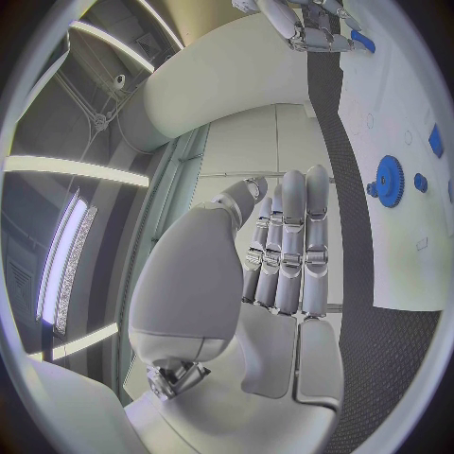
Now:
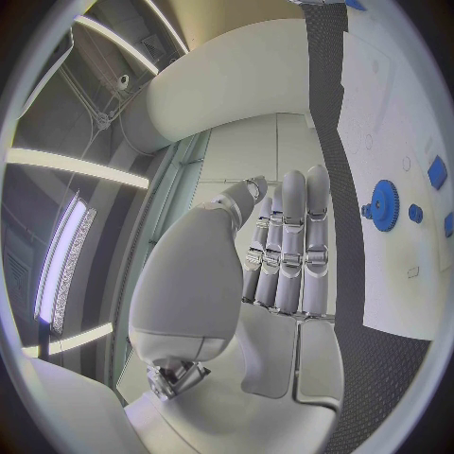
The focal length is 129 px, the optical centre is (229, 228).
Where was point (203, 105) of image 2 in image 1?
[201, 99]
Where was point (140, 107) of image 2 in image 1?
[137, 105]
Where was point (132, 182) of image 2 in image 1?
[133, 180]
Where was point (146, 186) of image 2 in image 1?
[146, 184]
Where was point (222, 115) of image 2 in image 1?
[221, 109]
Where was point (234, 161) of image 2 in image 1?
[234, 154]
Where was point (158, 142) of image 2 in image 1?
[157, 140]
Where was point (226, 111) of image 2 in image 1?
[224, 104]
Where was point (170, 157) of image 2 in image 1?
[169, 154]
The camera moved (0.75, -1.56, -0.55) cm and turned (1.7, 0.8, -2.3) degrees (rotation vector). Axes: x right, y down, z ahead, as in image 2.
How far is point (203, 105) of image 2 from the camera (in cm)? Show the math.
In image 1: (201, 99)
Lens distortion: too large to triangulate
Depth by eye ~ 111.9 cm
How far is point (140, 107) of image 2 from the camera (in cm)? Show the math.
In image 1: (137, 105)
Lens distortion: too large to triangulate
Depth by eye ~ 105.3 cm
